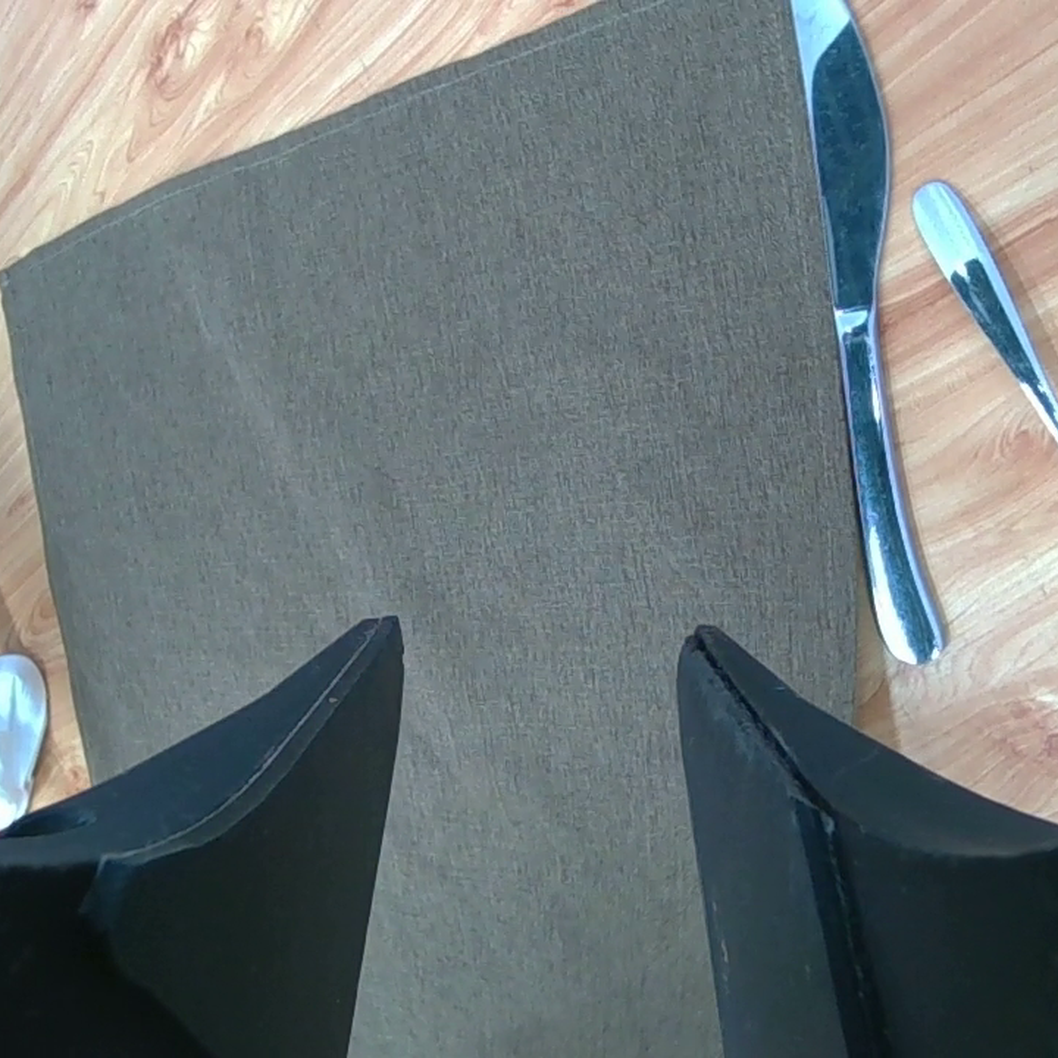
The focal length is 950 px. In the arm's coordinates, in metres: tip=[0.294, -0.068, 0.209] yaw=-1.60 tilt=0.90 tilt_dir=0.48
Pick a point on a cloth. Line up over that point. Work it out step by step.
Cloth: pixel (429, 357)
Where the gripper would land: (849, 512)
Offset right in the image ≈ -0.174 m
Offset up in the image ≈ 0.056 m
Image right, in the arm's axes = (cos(yaw), sin(yaw)) = (cos(-1.60), sin(-1.60)) = (-0.029, -1.000)
Image up, in the arm's axes = (-sin(yaw), cos(yaw)) = (1.000, -0.029)
Move = offset right × image right + offset up × image up = -0.174 × (-0.029, -1.000) + 0.056 × (1.000, -0.029) = (0.061, 0.172) m
Target = tip + move = (0.294, -0.068) + (0.061, 0.172) = (0.355, 0.104) m
Length of the move = √(0.061² + 0.172²) = 0.182 m
Lined up before moving (within 0.02 m)? 0.182 ≥ 0.02, so no
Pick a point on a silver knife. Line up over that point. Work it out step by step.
Silver knife: pixel (835, 63)
Where the gripper would land: (849, 512)
Offset right in the image ≈ -0.007 m
Offset up in the image ≈ 0.143 m
Image right, in the arm's axes = (cos(yaw), sin(yaw)) = (cos(-1.60), sin(-1.60)) = (-0.029, -1.000)
Image up, in the arm's axes = (-sin(yaw), cos(yaw)) = (1.000, -0.029)
Move = offset right × image right + offset up × image up = -0.007 × (-0.029, -1.000) + 0.143 × (1.000, -0.029) = (0.143, 0.003) m
Target = tip + move = (0.294, -0.068) + (0.143, 0.003) = (0.437, -0.065) m
Length of the move = √(0.143² + 0.003²) = 0.143 m
Lined up before moving (within 0.02 m)? 0.143 ≥ 0.02, so no
